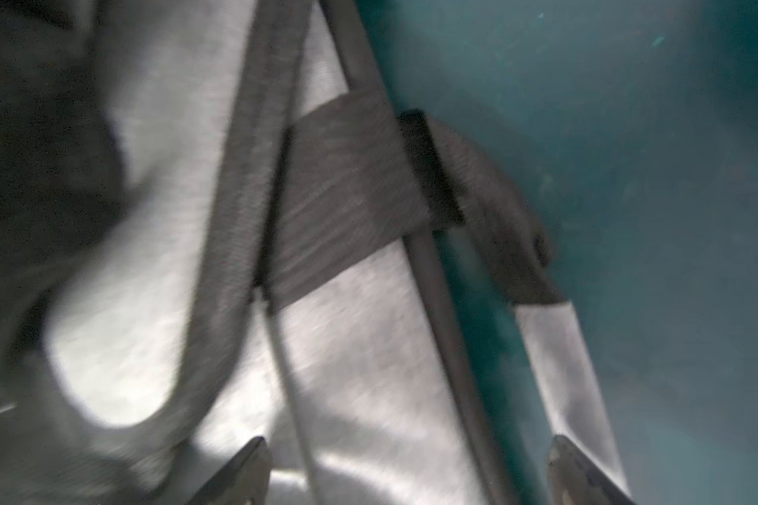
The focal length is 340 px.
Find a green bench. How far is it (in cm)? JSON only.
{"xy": [692, 233], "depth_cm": 9.7}
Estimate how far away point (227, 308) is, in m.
0.084
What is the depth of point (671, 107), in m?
0.094
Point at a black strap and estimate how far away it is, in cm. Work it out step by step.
Location: (353, 191)
Opposite edges: (292, 135), (362, 259)
Size in the image = √((362 - 292)² + (259 - 135)²) = 142 px
Actual size ≈ 3.4 cm
Distance from the camera = focal length × actual size / size in the image = 340 × 3.4 / 142 = 8.1 cm
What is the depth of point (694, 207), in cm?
9.6
